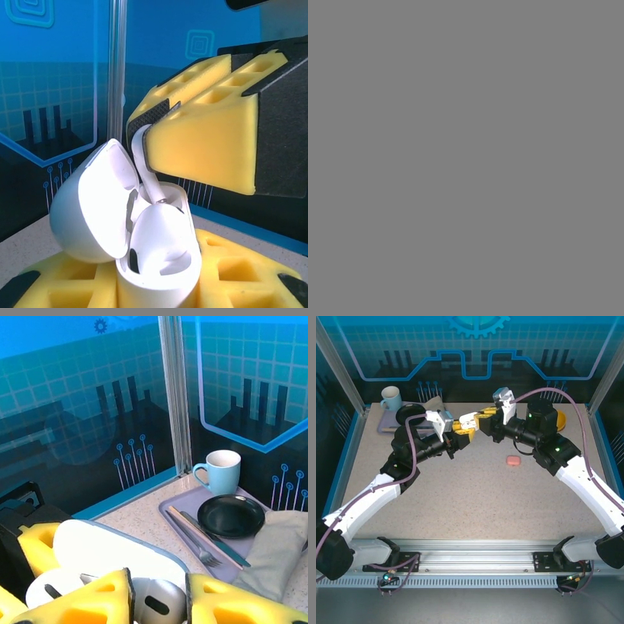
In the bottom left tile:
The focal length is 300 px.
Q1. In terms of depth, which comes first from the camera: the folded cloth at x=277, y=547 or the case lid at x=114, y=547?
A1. The closer one is the case lid.

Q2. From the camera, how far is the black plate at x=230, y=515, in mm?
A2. Close to 694mm.

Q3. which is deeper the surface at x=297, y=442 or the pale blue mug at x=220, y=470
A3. I think the pale blue mug at x=220, y=470.

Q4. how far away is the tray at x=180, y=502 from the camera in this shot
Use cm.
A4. Close to 77cm.

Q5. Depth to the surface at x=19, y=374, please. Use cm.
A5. The depth is 62cm.

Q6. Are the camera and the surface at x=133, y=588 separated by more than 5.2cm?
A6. Yes.

